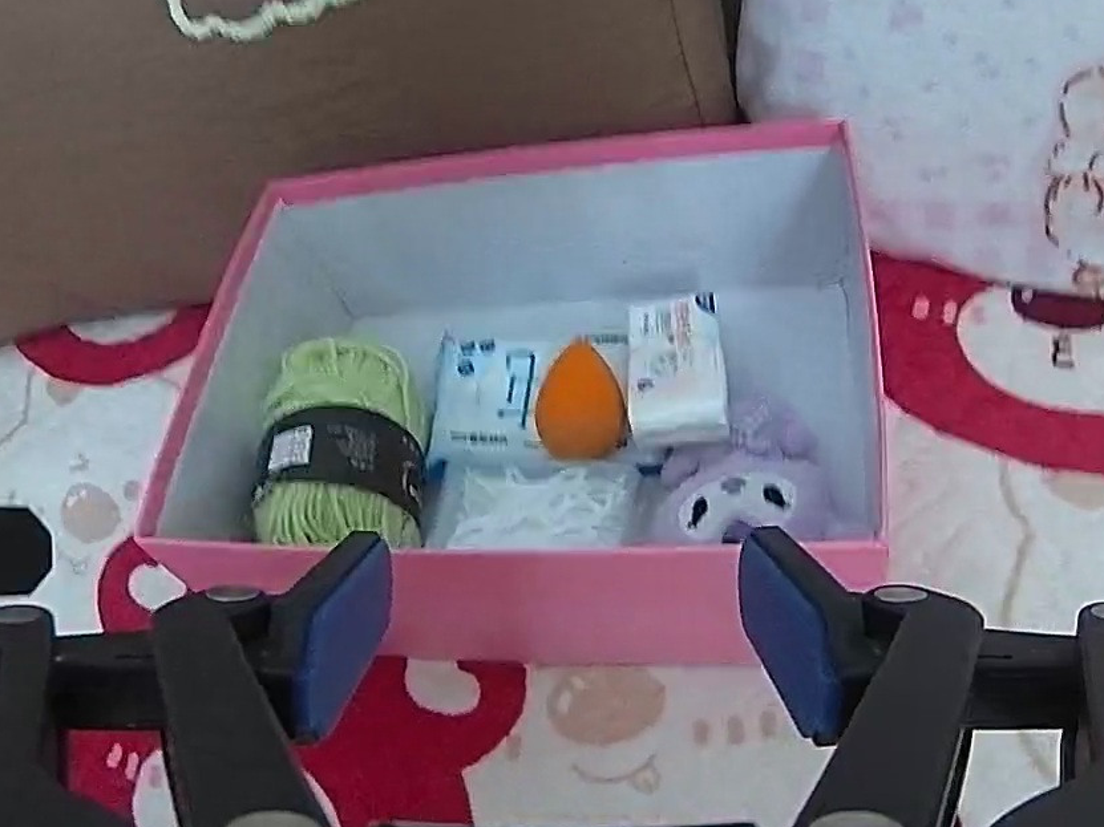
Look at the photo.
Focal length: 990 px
- If the small white packet at (678,368) were moved slightly rightward in the frame, would it get farther from the blue-white tissue pack in the image?
A. no B. yes
- B
- To bring the small white packet at (678,368) horizontally closer to the blue-white tissue pack, is moving it leftward in the image the wrong way?
A. no B. yes
- A
- Which way should the wrist shift in the image, left or right, to go from hovering above the purple plush to hovering above the green yarn ball?
A. right B. left
- B
- If a gripper meant to grasp the leftmost of the green yarn ball or the purple plush in the image slipped onto the other one, which did it end up grasping?
A. the purple plush B. the green yarn ball
- A
